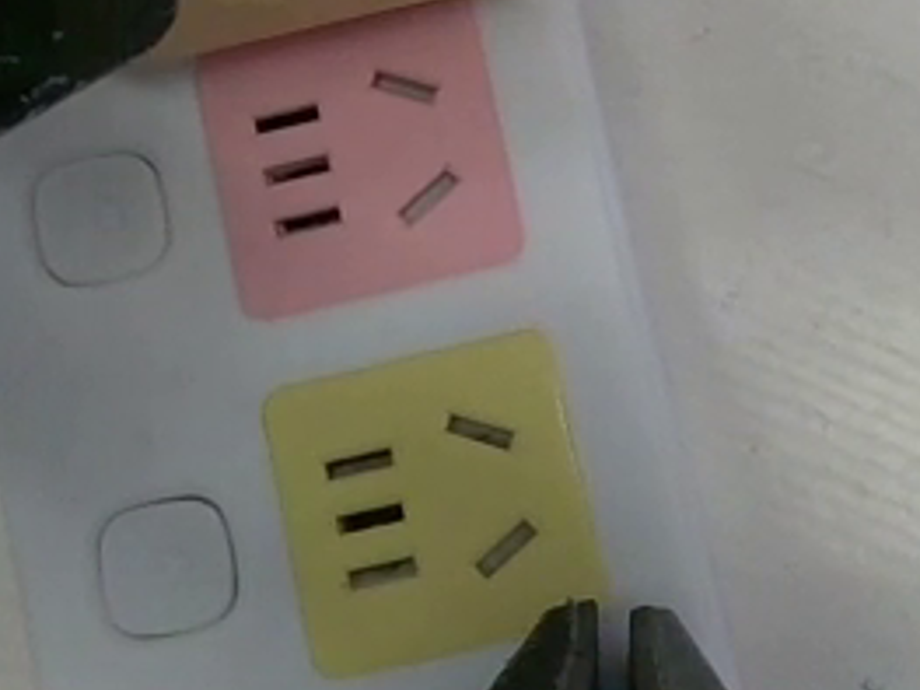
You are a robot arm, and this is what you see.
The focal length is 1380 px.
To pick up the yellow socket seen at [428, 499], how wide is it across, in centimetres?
3 cm
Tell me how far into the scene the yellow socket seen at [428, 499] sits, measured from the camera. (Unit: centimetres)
15 cm
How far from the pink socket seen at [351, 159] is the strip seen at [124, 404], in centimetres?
4 cm
